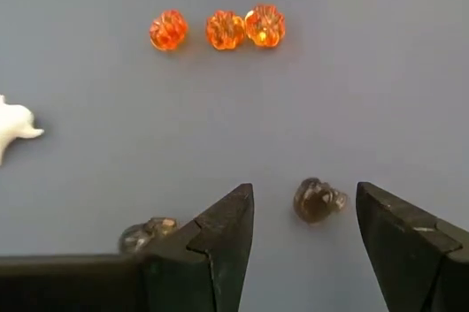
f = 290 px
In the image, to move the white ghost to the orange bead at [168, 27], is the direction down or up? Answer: up
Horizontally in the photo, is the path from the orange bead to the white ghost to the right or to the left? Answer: left
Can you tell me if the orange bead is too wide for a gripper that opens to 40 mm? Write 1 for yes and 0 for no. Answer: 0
